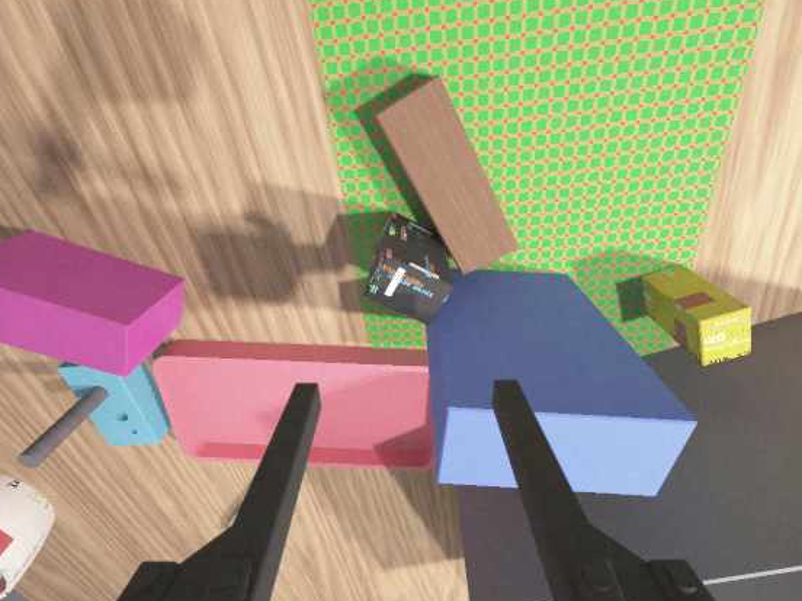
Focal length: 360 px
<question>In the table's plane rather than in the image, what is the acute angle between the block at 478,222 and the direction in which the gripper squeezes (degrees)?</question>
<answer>About 62°</answer>
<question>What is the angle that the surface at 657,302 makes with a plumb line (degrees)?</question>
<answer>About 0°</answer>
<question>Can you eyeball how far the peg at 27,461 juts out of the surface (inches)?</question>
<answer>About 2.4 inches</answer>
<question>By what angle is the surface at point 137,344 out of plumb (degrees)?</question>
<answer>About 0°</answer>
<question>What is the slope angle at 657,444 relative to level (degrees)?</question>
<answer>About 0°</answer>
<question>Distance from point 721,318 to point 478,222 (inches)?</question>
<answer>About 5.6 inches</answer>
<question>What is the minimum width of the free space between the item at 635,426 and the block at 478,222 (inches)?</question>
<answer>About 0.3 inches</answer>
